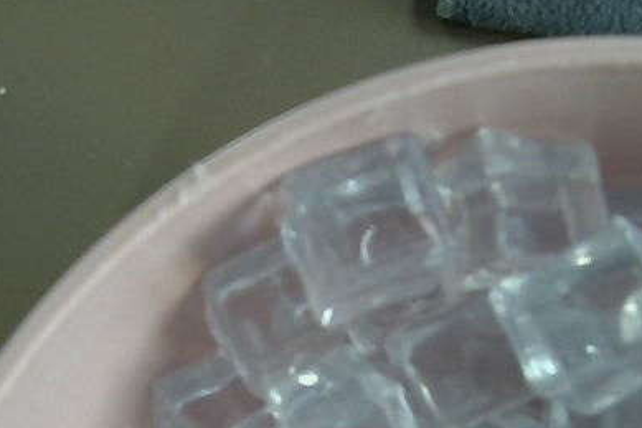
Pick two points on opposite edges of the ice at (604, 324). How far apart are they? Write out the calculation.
True size ≈ 3.0 cm
Edge pixels: (570, 249), (635, 391)
Size in the image = √((635 - 570)² + (391 - 249)²) = 156 px
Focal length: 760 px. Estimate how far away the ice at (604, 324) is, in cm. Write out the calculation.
Depth = focal length × true size / size in the image = 760 × 3.0 / 156 = 14.6 cm
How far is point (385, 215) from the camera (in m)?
0.151
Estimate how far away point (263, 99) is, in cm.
22.7
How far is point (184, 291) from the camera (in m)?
0.154
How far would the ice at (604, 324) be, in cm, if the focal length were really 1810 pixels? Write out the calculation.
Depth = focal length × true size / size in the image = 1810 × 3.0 / 156 = 34.8 cm
